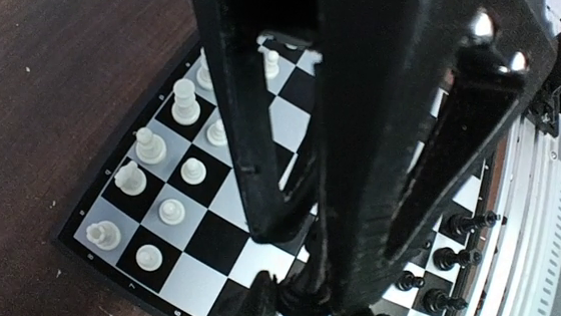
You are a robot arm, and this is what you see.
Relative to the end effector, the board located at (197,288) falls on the left.
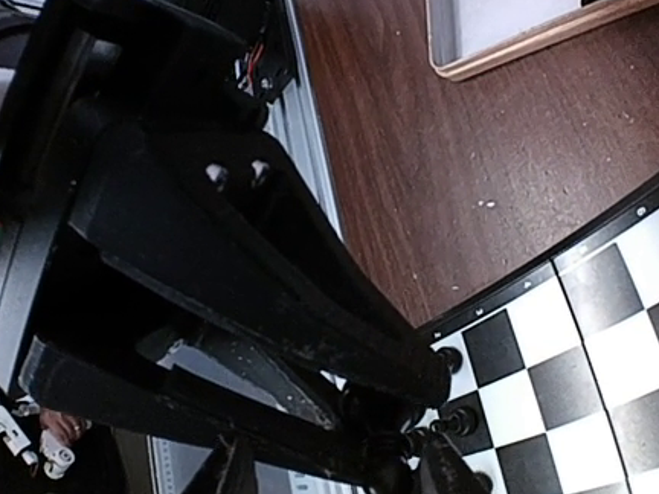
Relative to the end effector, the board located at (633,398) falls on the right.
